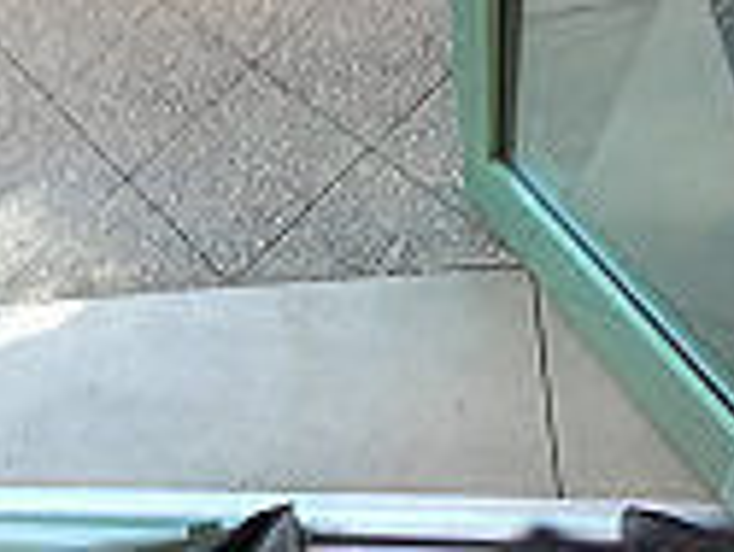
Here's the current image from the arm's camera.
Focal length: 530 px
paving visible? Yes.
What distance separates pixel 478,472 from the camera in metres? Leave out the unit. 1.06
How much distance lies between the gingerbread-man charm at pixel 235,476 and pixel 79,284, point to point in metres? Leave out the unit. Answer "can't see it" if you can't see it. can't see it
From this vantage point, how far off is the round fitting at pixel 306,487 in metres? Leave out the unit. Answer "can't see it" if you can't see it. can't see it
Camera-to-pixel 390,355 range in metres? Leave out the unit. 1.18
